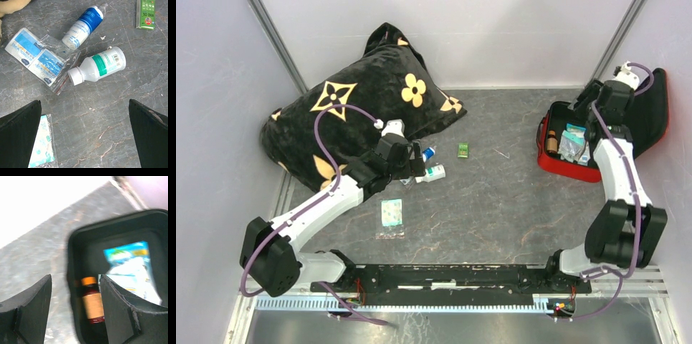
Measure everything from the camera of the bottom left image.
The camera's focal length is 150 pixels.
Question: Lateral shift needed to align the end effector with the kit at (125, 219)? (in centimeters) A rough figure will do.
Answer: 10 centimeters to the right to line up with the kit at (125, 219).

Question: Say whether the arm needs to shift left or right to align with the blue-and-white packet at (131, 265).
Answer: Easy: right.

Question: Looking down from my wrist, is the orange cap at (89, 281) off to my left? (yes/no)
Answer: no

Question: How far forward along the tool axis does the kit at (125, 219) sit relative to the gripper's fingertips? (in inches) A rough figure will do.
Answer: About 7 inches.

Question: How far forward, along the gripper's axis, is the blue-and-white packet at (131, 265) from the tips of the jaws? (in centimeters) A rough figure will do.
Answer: 12 centimeters in the pointing direction.

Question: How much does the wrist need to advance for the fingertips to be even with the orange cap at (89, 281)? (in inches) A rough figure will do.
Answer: Approx. 4 inches.

